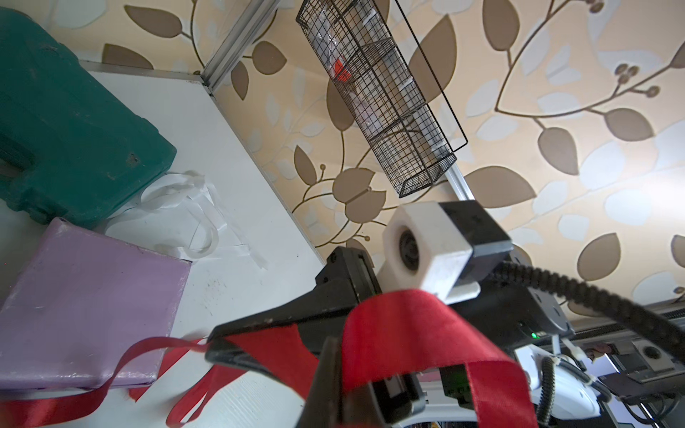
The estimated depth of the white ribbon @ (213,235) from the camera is 45.4 cm.
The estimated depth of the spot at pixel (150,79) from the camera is 49.4 cm.
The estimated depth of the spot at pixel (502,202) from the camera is 55.3 cm.
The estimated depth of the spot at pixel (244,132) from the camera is 70.7 cm.
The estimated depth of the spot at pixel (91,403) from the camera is 23.7 cm.
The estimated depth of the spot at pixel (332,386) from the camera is 6.8 cm.
